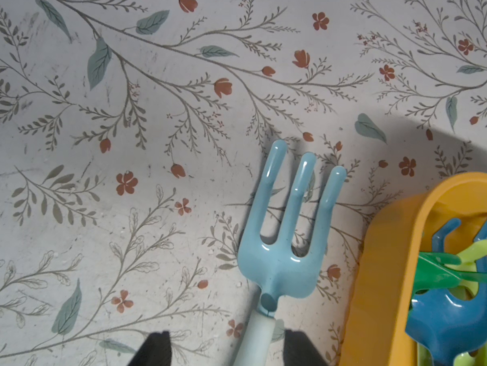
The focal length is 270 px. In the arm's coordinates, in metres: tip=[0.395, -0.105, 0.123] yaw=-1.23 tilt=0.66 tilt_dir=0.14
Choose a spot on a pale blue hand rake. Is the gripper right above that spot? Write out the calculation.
Pale blue hand rake: at (284, 273)
Where the gripper would land: (201, 292)
Gap right in the picture ~ 0.062 m
Gap up in the picture ~ 0.012 m
Picture right, in the arm's axes = (cos(yaw), sin(yaw)) = (cos(-1.23), sin(-1.23)) = (0.334, -0.942)
Picture up, in the arm's axes = (-sin(yaw), cos(yaw)) = (0.942, 0.334)
Move = gap right * picture right + gap up * picture up = 0.062 * (0.334, -0.942) + 0.012 * (0.942, 0.334) = (0.032, -0.054) m
New position = tip + move = (0.395, -0.105) + (0.032, -0.054) = (0.427, -0.159) m
Length of the move = sqrt(0.032**2 + (-0.054)**2) = 0.063 m
Lined up (within 0.02 m)? 0.063 >= 0.02, so no
